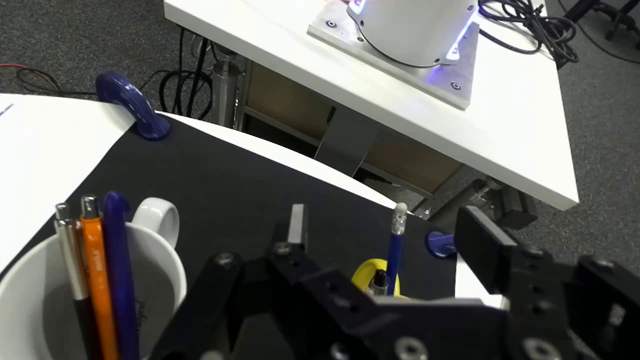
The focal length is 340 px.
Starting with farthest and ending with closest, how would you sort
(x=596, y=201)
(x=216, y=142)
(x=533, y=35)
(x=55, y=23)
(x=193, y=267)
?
(x=596, y=201)
(x=55, y=23)
(x=533, y=35)
(x=216, y=142)
(x=193, y=267)

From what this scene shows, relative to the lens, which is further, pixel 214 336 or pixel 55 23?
pixel 55 23

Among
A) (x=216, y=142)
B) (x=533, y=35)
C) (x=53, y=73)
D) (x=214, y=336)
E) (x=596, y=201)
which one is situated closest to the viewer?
(x=214, y=336)

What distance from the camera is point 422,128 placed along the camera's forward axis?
0.448 metres

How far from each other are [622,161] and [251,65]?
224.5cm

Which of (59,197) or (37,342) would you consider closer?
(37,342)

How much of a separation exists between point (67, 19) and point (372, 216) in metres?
1.621

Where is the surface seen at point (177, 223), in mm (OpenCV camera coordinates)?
(-107, 34, 267)

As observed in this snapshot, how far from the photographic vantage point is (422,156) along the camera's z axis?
0.722 meters

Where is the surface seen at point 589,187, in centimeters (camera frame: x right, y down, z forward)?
(137.7, 4.1, 171.8)

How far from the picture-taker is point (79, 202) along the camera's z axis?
11.76 inches

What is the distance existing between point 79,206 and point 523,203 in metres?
0.530

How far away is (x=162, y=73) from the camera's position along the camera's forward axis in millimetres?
1365

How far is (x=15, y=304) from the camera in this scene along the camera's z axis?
175 millimetres

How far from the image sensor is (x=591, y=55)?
8.611 feet

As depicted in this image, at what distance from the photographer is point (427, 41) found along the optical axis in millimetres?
464

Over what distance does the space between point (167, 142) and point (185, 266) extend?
5.35 inches

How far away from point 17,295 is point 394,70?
18.02 inches

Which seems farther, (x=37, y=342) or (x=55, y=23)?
(x=55, y=23)

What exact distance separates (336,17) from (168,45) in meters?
1.202

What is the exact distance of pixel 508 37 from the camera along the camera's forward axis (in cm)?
65.9

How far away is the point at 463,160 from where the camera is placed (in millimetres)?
463

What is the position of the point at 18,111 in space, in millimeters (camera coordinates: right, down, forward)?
(-286, -65, 331)
